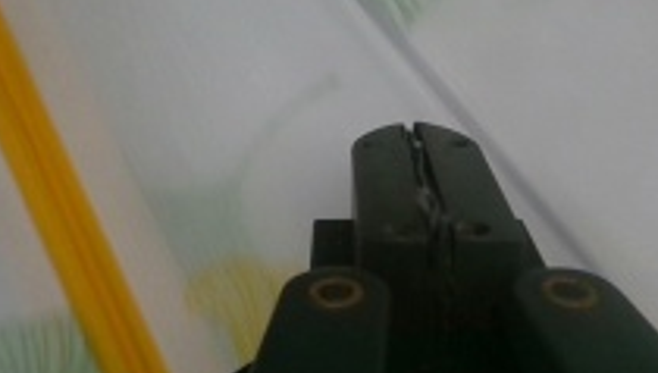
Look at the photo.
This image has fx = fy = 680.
the point at (95, 136) vs the point at (433, 327) farther: The point at (95, 136).
spatial distance the point at (95, 136) to the point at (1, 92): 0.024m.
the point at (477, 330) vs the point at (556, 120) nearer camera: The point at (477, 330).
